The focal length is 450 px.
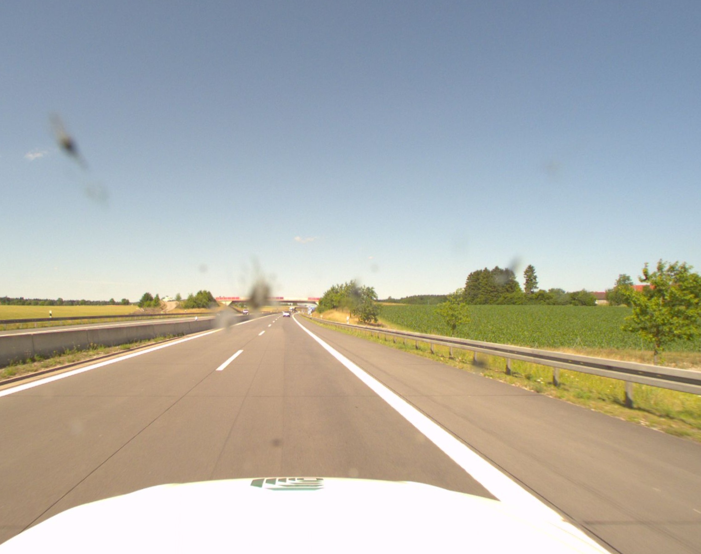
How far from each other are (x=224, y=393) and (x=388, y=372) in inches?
188

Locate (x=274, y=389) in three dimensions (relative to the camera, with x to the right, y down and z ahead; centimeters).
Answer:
(-152, 218, 849)

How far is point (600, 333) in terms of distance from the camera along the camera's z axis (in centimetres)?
7351

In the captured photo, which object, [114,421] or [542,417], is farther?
[542,417]

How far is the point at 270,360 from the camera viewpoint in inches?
538

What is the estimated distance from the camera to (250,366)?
12136mm

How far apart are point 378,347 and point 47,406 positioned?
1424 centimetres

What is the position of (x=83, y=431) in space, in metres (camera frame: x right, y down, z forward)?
(-3.38, 1.93, 5.07)

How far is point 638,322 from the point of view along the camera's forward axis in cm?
2127

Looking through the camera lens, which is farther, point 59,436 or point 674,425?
point 674,425

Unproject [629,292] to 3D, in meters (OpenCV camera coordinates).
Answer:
(11.33, 0.73, 20.66)

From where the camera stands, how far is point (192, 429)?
5413 mm

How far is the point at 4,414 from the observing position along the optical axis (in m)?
5.82

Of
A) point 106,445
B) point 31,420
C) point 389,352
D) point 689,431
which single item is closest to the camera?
point 106,445

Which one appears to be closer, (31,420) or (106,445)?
(106,445)

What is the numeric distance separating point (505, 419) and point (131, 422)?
5.16m

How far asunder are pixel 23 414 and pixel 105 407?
1.16 m

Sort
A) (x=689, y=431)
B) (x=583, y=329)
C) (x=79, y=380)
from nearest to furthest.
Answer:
1. (x=689, y=431)
2. (x=79, y=380)
3. (x=583, y=329)

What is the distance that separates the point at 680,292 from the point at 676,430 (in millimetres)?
16052

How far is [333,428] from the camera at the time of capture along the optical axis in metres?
5.69

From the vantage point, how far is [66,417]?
5.83 m

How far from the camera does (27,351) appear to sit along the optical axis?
11588 millimetres

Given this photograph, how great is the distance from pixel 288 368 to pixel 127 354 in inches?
281
